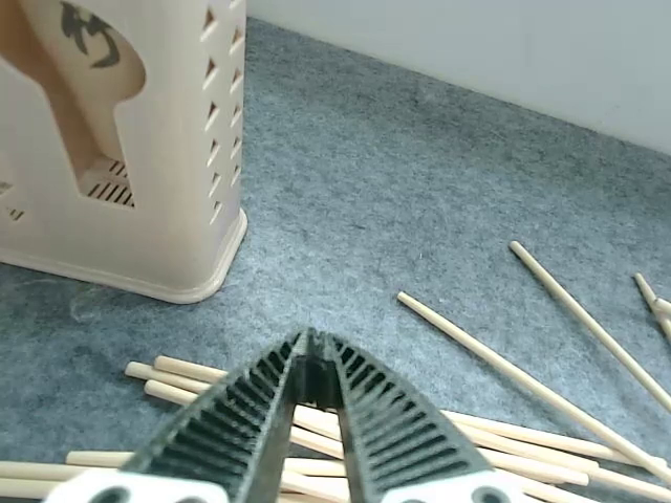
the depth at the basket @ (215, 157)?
18 cm
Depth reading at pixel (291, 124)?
34 cm
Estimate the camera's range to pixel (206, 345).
21 cm
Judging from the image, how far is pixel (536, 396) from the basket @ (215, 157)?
18 cm
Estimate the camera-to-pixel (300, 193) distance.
29 cm
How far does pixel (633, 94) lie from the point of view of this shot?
39 cm
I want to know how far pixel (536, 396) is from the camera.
22 cm
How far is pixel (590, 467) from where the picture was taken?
20 cm
